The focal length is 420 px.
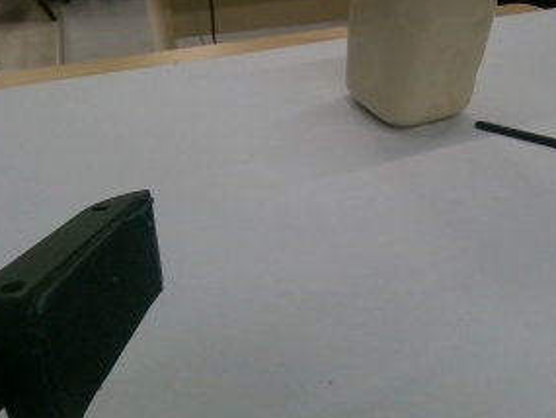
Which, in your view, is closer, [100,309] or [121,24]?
[100,309]

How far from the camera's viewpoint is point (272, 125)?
1.049ft

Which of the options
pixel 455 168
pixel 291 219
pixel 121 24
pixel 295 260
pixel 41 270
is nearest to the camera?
pixel 41 270

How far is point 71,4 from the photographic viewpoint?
311.5 centimetres

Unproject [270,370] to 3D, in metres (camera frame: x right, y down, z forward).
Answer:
(-0.003, 0.064, 0.172)

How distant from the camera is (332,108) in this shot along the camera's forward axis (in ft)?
1.112

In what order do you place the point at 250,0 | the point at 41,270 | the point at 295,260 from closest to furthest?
the point at 41,270
the point at 295,260
the point at 250,0

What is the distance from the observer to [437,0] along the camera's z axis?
0.800 ft

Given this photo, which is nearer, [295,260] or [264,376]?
[264,376]

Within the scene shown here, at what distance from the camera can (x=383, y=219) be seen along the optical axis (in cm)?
23.5

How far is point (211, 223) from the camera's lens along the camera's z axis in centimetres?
23.9

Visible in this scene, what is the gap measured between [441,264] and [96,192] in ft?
0.666

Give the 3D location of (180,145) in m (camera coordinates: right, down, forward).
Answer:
(-0.067, -0.044, 0.303)

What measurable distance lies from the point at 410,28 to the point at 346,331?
0.189m

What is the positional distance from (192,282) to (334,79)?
25.1cm

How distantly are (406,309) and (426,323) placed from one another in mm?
11

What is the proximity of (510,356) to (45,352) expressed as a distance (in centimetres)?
17.2

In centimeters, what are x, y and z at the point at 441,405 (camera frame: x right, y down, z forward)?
(6.2, 7.4, 15.5)

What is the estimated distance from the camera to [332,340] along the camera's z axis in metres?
0.180

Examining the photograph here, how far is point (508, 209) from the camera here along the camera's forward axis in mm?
236

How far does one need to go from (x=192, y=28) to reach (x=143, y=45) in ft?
3.409

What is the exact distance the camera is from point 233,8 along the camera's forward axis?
4.999 ft

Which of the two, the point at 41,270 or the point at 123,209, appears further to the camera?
the point at 123,209
